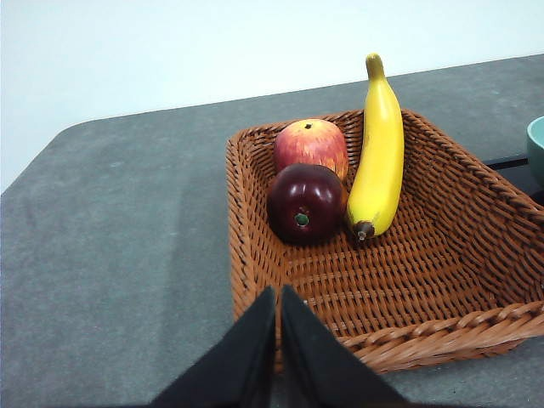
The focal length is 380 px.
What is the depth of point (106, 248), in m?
0.360
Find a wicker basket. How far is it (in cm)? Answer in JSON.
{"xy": [444, 288], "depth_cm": 26.9}
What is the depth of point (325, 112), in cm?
60.0
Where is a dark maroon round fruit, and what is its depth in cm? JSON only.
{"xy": [307, 199], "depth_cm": 29.1}
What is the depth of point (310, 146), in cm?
33.6
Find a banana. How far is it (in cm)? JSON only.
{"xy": [375, 195], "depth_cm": 29.8}
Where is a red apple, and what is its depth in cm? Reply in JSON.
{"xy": [310, 140], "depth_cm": 33.8}
